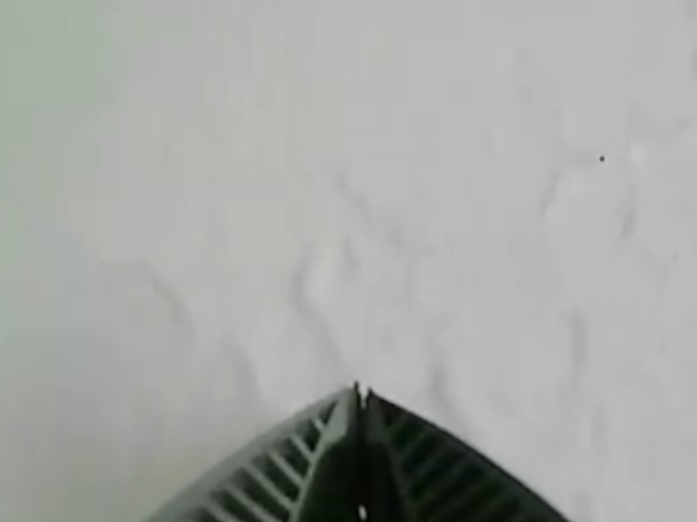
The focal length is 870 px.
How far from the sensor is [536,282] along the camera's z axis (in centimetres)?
19.0

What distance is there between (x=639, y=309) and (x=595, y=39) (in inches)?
3.12

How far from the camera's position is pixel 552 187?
0.202 meters

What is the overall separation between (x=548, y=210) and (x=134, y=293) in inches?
4.16

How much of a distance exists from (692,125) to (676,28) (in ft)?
0.104

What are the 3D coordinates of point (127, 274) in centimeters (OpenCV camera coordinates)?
(-5.7, 0.3, 23.2)

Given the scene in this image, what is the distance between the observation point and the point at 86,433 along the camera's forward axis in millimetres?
209

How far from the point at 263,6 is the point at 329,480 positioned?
189 millimetres

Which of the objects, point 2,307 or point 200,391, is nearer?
point 200,391

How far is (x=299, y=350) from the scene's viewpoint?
0.201m

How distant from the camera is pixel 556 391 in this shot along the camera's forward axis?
17.6cm

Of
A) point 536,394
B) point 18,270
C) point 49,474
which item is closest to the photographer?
point 536,394

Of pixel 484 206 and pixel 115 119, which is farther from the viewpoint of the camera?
pixel 115 119

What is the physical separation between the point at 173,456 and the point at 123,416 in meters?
0.019

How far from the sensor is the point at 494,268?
0.642ft

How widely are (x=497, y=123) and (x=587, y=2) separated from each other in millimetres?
44

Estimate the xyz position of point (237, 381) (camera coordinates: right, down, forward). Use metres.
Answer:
(-0.025, 0.027, 0.203)

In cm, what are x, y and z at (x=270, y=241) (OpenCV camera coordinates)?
(-1.9, -0.5, 22.1)

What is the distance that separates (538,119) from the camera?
214 mm

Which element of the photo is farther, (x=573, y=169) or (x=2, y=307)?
(x=2, y=307)

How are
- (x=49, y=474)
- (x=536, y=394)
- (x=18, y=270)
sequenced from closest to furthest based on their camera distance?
(x=536, y=394), (x=49, y=474), (x=18, y=270)

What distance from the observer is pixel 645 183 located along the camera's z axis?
0.195m

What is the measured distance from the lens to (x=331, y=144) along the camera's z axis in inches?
9.13
